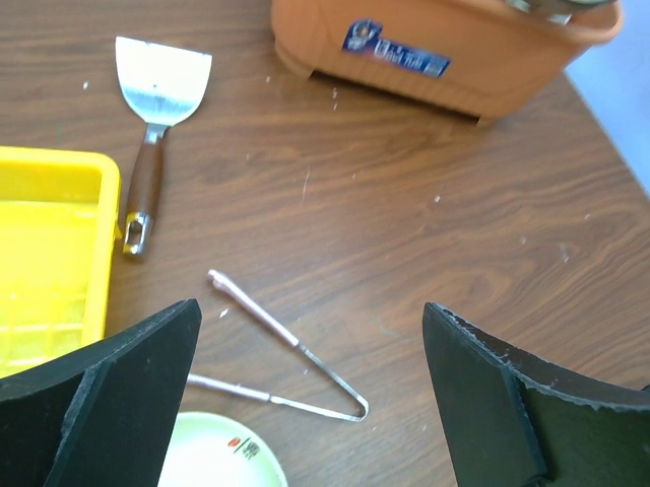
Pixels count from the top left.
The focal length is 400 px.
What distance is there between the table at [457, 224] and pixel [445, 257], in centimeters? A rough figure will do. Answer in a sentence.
The actual distance between the table at [457, 224] and pixel [445, 257] is close to 5 cm.
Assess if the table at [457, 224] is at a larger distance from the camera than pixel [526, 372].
Yes.
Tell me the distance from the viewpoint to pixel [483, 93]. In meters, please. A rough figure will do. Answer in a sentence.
The distance from the camera to pixel [483, 93] is 0.48 m.
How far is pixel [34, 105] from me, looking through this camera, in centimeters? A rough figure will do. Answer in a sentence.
From the viewpoint of this photo, pixel [34, 105] is 37 cm away.
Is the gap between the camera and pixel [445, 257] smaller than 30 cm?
No.
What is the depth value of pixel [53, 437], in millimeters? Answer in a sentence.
From the lens, pixel [53, 437] is about 69 mm away.
